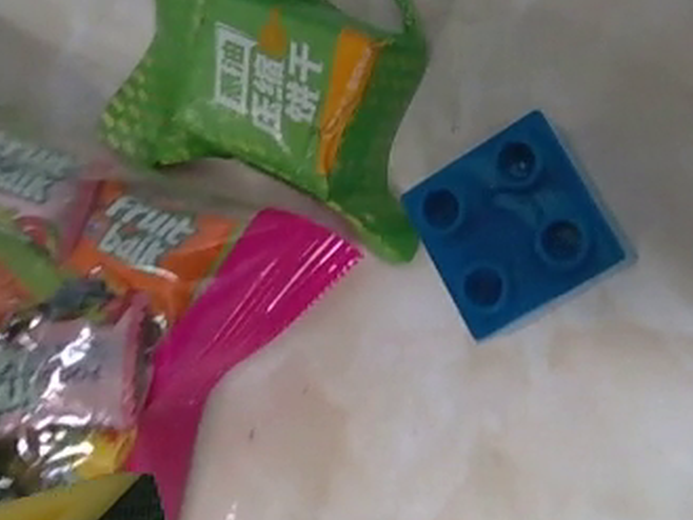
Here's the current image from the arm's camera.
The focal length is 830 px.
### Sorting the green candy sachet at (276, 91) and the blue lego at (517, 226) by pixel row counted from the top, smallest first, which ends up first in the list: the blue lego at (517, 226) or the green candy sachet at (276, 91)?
The green candy sachet.

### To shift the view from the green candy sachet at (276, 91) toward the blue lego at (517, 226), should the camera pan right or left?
Right.

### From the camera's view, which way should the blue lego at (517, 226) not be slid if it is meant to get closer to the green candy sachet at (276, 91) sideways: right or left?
Right.

